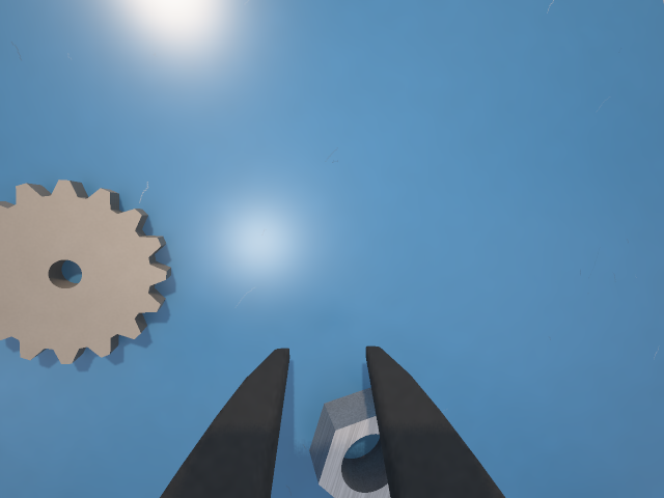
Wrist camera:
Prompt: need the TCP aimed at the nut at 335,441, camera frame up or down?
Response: Down.

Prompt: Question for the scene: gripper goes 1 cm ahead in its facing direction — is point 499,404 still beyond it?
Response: Yes.

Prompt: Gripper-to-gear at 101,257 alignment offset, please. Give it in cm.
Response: Left 6.5 cm, up 3.3 cm.

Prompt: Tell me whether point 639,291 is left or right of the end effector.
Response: Right.

